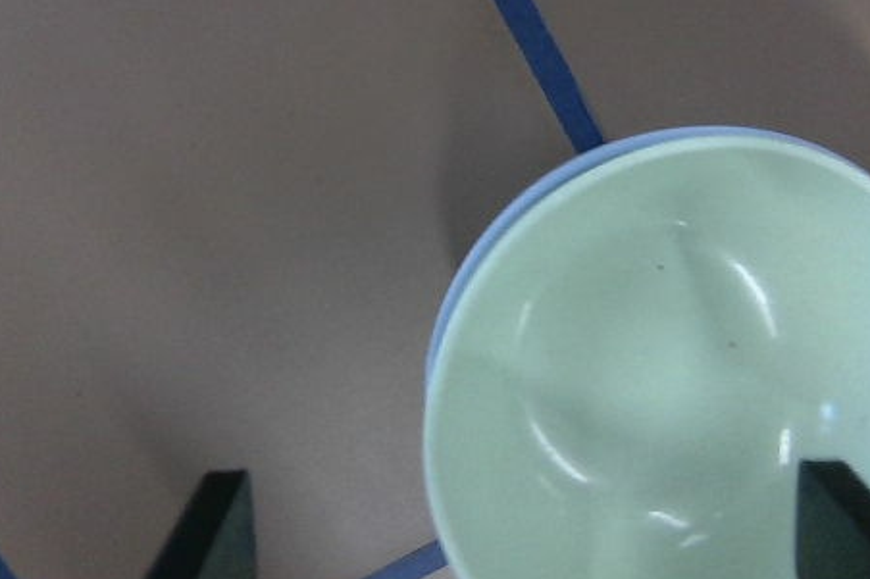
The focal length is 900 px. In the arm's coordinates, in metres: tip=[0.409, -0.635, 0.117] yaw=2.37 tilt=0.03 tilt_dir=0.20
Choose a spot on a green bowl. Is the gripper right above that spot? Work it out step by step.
Green bowl: pixel (707, 308)
Where the gripper would land: (499, 320)
Offset right in the image ≈ 0.062 m
Offset up in the image ≈ 0.000 m
Image right, in the arm's axes = (cos(yaw), sin(yaw)) = (cos(2.37), sin(2.37)) = (-0.717, 0.697)
Image up, in the arm's axes = (-sin(yaw), cos(yaw)) = (-0.697, -0.717)
Move = offset right * image right + offset up * image up = 0.062 * (-0.717, 0.697) + 0.000 * (-0.697, -0.717) = (-0.044, 0.043) m
Goal = tip + move = (0.409, -0.635) + (-0.044, 0.043) = (0.365, -0.592) m
Length of the move = sqrt((-0.044)^2 + 0.043^2) = 0.062 m
Lined up (within 0.02 m)? 0.062 >= 0.02, so no
